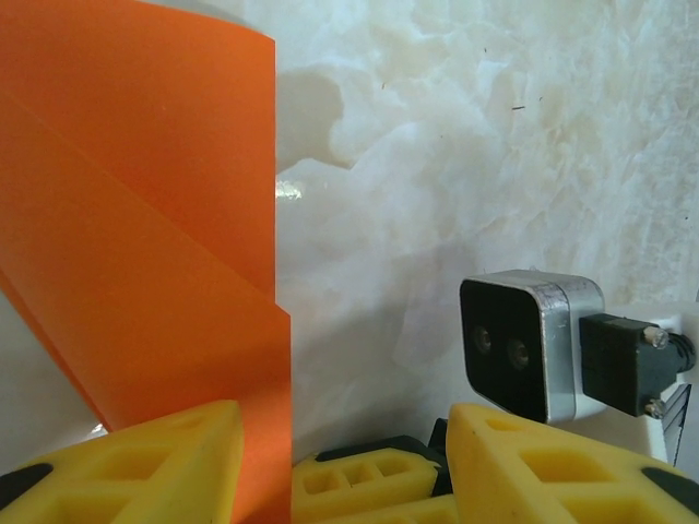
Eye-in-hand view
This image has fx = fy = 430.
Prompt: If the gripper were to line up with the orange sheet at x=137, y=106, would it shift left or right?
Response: Left, no doubt.

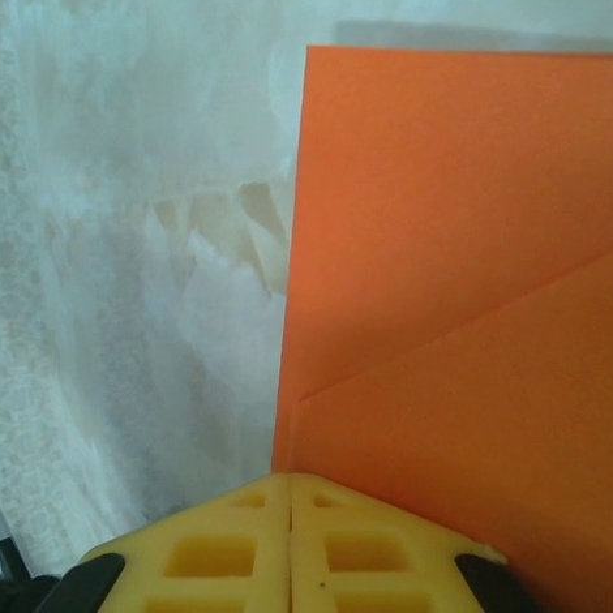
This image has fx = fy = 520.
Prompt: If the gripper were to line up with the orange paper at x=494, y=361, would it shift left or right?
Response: Right, no doubt.

